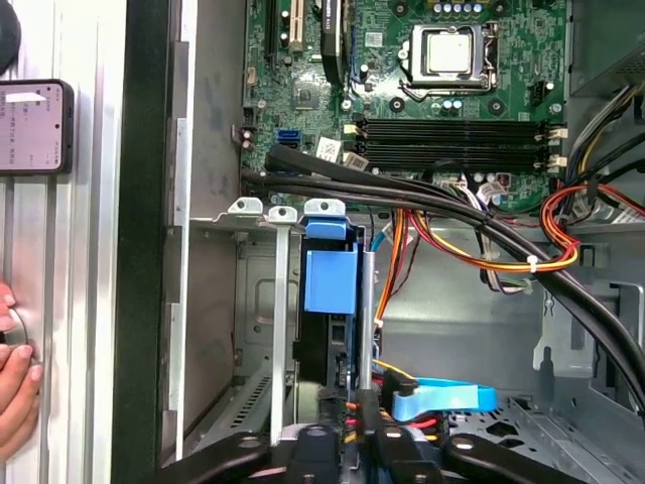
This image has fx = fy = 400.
How far is the point at (615, 332) from me, looking through this camera? Answer: ~19.5 cm
How far is the point at (100, 377) from me, looking through this camera? Answer: ~34.2 cm
How far is the point at (618, 18) from me, looking through this camera? Answer: ~25.3 cm
